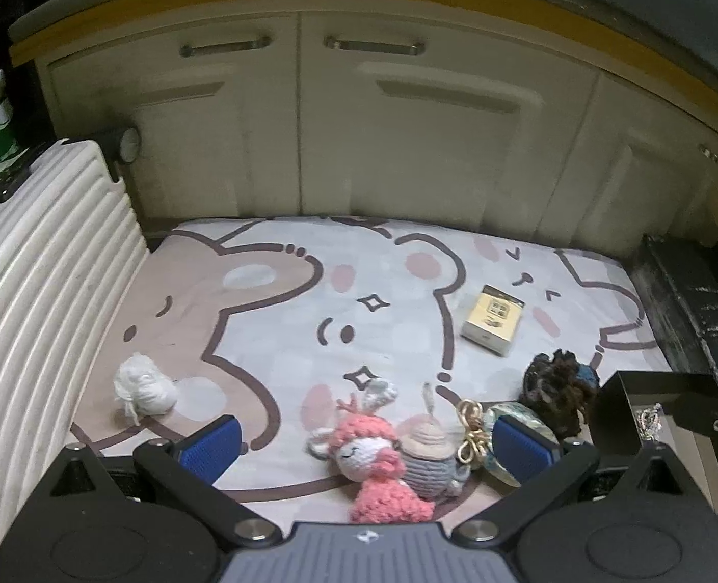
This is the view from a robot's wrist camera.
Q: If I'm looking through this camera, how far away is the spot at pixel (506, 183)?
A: About 46.2 cm.
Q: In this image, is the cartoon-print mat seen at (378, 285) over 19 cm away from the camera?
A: Yes.
